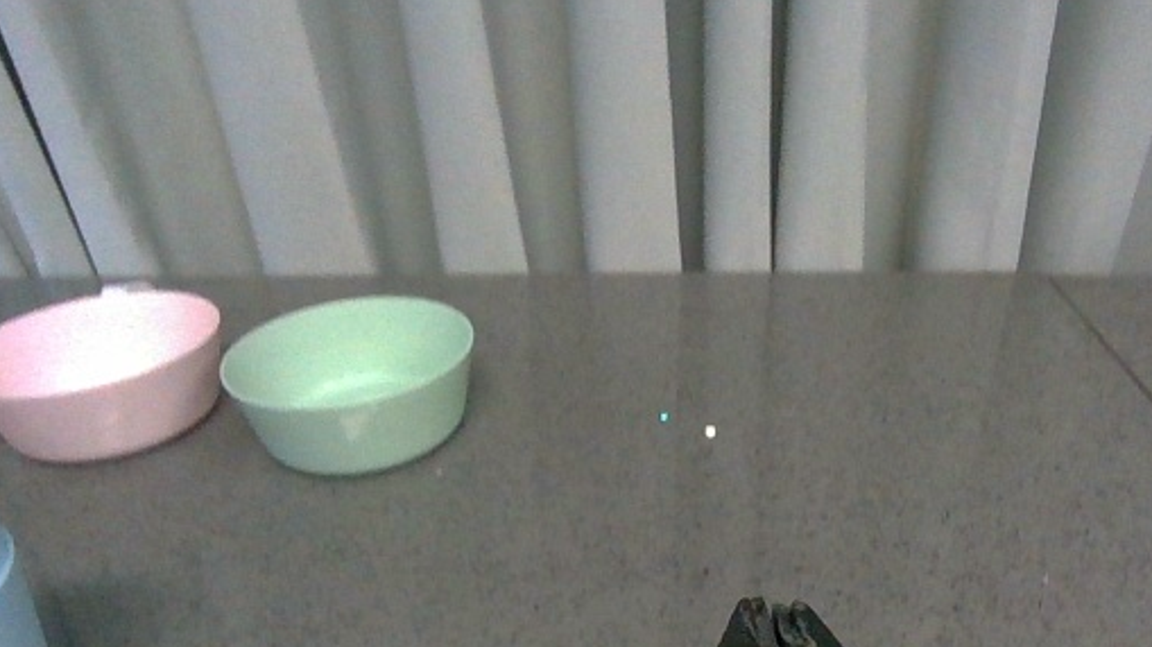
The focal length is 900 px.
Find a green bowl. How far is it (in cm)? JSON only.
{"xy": [397, 367], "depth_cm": 49.7}
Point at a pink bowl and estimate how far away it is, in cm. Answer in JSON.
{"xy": [73, 408], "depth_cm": 40.9}
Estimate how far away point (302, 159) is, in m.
0.608
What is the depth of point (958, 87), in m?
0.576
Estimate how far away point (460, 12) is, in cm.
54.9
